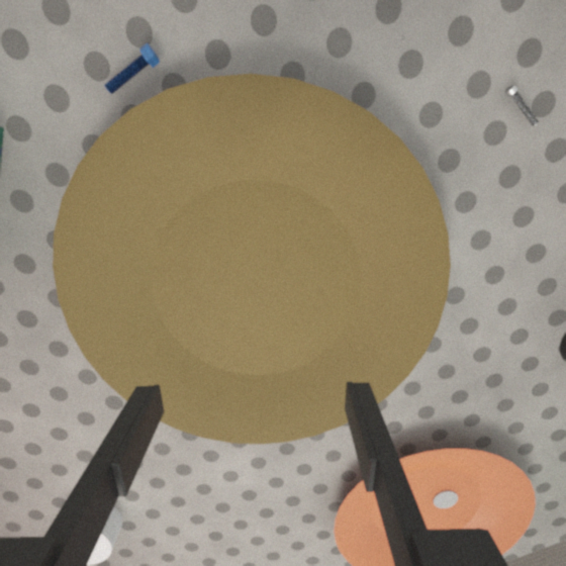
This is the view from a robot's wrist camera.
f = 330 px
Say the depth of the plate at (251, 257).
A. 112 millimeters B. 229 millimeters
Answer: B.
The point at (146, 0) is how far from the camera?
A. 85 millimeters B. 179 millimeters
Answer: B.
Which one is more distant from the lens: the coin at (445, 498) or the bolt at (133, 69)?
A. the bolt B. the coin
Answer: B.
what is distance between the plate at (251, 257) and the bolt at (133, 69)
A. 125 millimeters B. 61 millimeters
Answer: A.
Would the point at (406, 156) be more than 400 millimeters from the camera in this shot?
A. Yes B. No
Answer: B.
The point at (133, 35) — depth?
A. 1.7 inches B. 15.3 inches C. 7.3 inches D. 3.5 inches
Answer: C.
